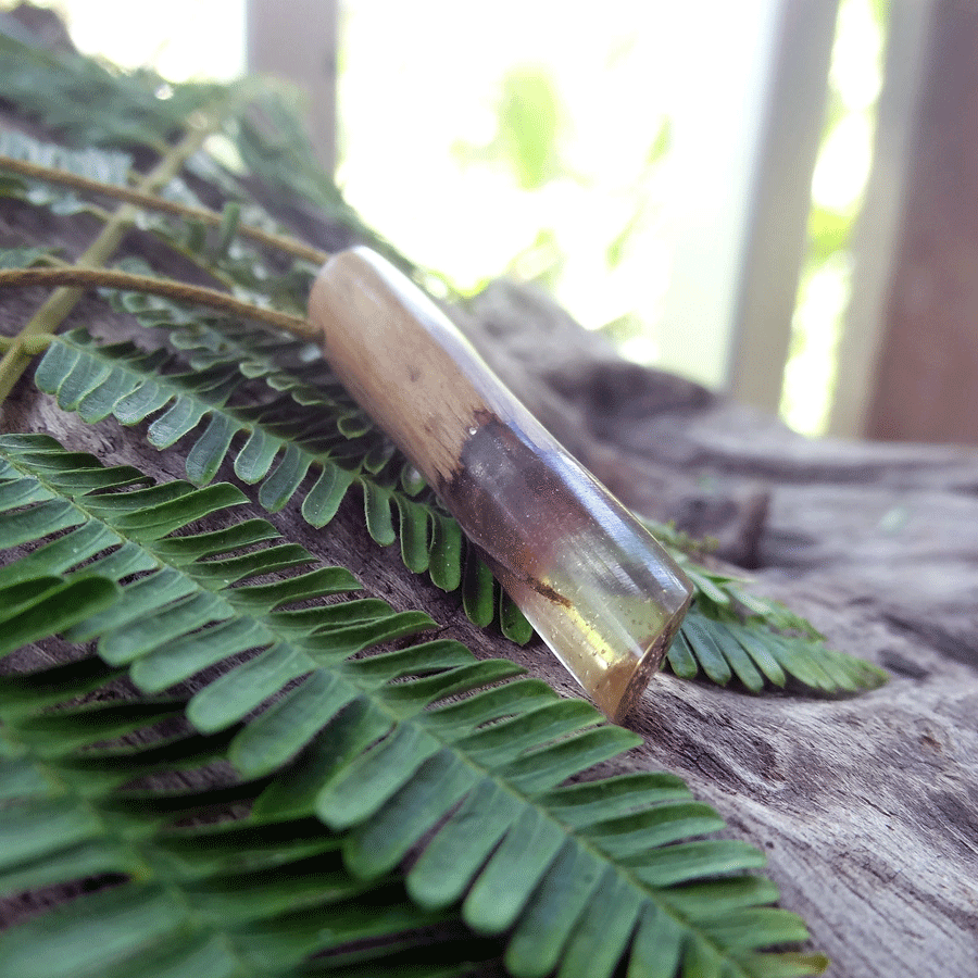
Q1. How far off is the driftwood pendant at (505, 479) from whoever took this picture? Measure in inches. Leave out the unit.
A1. 3.7

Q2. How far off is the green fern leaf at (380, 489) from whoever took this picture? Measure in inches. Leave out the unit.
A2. 4.1

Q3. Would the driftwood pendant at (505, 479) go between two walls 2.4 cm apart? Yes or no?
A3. Yes.

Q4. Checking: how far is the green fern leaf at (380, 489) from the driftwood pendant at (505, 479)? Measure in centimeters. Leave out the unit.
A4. 1.5

